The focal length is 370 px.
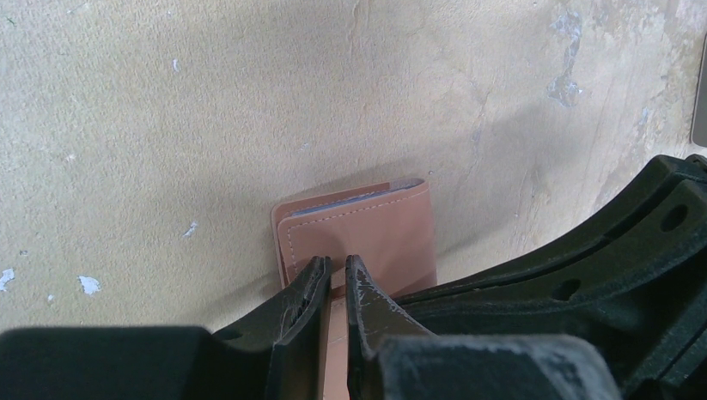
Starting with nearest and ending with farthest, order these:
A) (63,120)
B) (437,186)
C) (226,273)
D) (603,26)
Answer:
1. (63,120)
2. (226,273)
3. (437,186)
4. (603,26)

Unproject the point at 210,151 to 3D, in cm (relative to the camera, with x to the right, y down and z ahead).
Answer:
(-5.3, -1.8, 13.7)

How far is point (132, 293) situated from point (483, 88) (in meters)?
0.189

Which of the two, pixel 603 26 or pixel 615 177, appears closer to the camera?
pixel 603 26

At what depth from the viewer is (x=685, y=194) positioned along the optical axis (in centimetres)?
9.1

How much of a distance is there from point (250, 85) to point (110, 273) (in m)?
0.084

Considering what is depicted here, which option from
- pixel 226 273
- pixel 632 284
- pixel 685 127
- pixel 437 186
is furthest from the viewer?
pixel 685 127

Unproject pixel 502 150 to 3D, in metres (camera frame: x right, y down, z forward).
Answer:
(0.088, -0.029, 0.216)

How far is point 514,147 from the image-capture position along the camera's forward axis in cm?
22.0

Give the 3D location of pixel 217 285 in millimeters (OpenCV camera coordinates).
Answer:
(-54, 34, 148)

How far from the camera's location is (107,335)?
33 mm

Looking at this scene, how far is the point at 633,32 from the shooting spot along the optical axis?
10.27 inches

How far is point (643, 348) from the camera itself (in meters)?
0.095

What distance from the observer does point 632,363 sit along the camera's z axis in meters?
0.097

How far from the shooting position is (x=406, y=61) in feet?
0.565

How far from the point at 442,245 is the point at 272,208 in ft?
0.332

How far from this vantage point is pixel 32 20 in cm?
10.7

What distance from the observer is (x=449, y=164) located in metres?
0.197

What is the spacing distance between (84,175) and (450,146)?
159mm

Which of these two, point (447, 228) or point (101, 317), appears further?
point (447, 228)

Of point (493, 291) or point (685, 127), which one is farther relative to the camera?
point (685, 127)

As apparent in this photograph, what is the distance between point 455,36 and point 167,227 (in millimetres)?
158

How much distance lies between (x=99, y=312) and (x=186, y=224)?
0.042 meters
